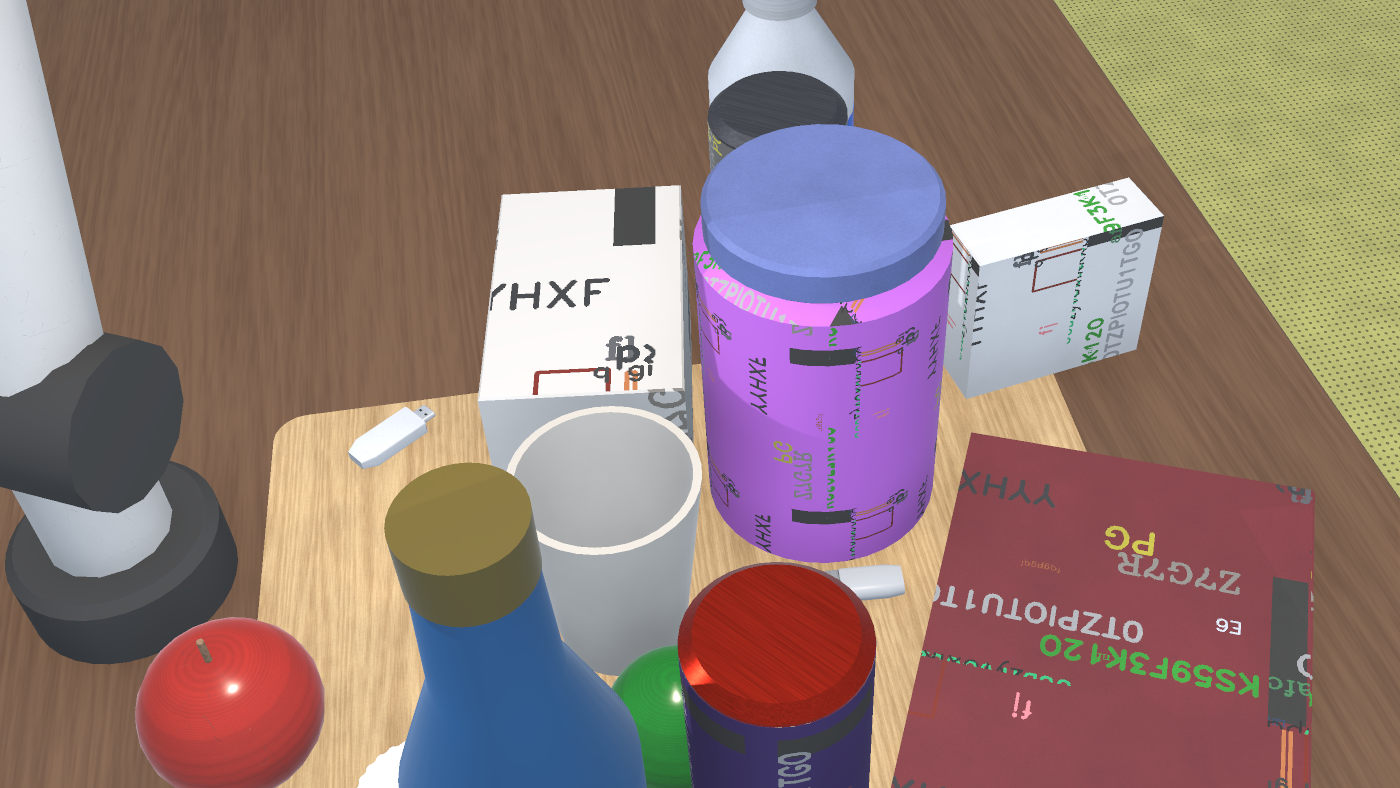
* **spatial distance the plug at (390, 437) to the box at (586, 311):** 4 inches.
* **spatial distance pixel (149, 653) to the jar at (822, 338):** 11 inches.
* **spatial distance pixel (1199, 515) to pixel (277, 545):** 14 inches.
* **spatial distance pixel (982, 254) to pixel (888, 158):** 4 inches.
